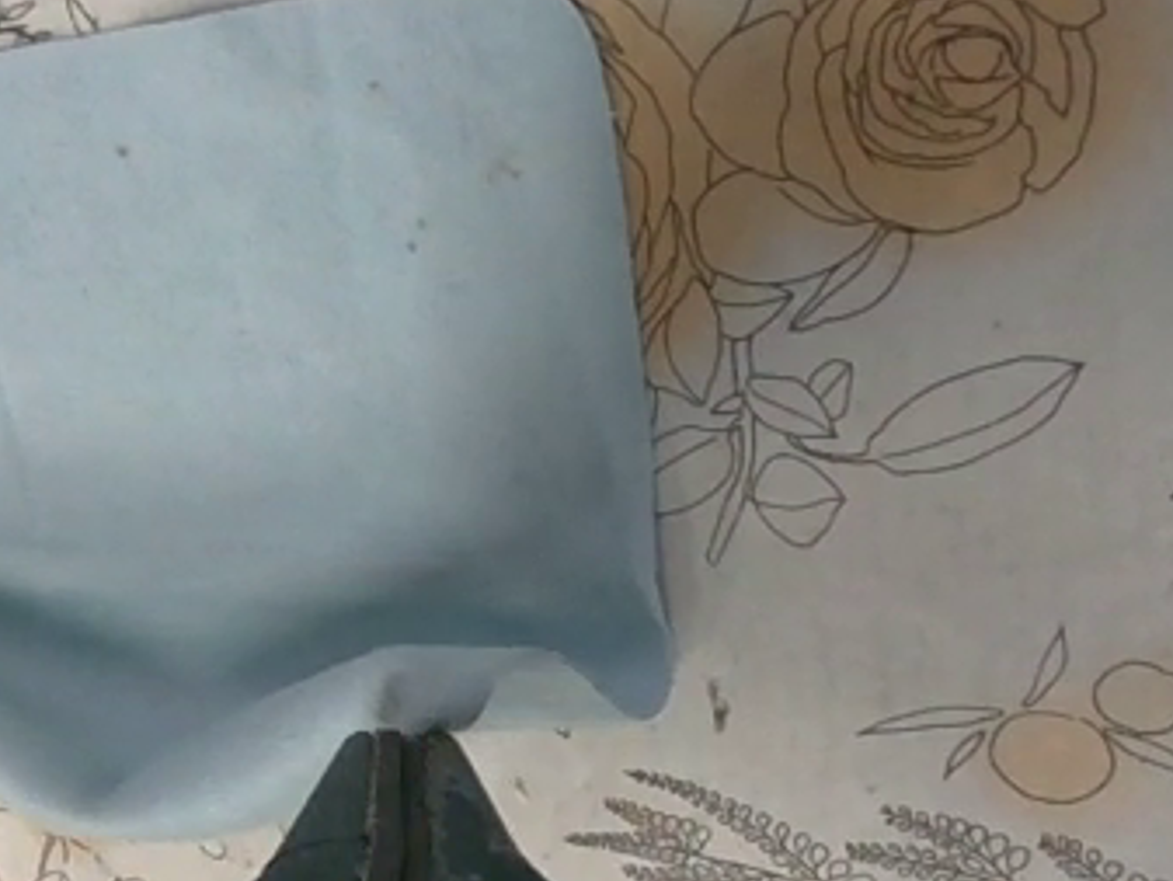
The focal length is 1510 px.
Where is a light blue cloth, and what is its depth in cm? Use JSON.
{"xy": [168, 294], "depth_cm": 17.5}
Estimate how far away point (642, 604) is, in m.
0.16
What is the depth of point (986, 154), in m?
0.13
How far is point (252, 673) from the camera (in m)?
0.19
